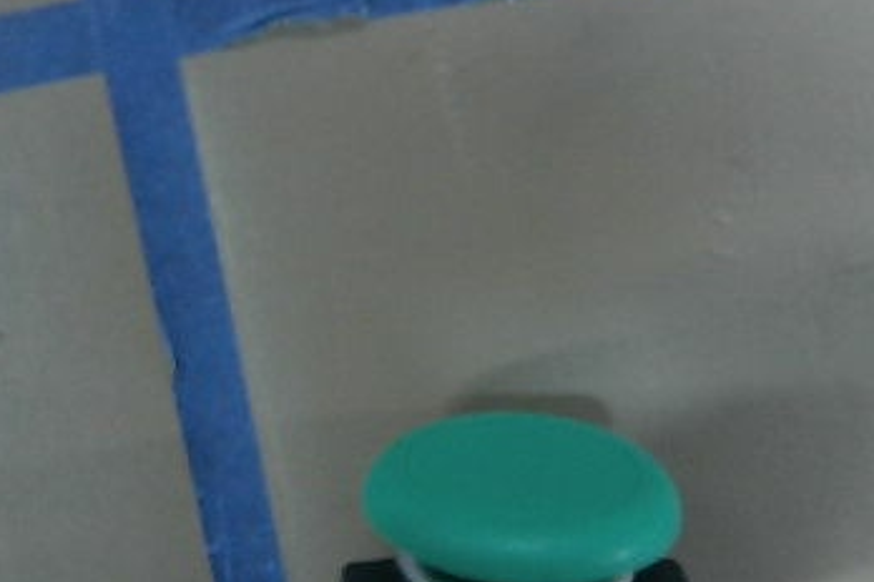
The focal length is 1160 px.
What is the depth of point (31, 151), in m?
0.164
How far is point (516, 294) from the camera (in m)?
0.170
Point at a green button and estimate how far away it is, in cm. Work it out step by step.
Position in the image: (498, 500)
Edge pixels: (365, 500), (679, 500)
Size in the image = 679 - 365 = 314 px
Physical size ≈ 4.1 cm
Distance = focal length · physical size / size in the image = 1160 · 4.1 / 314 = 15.1 cm
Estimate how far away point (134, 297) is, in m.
0.168
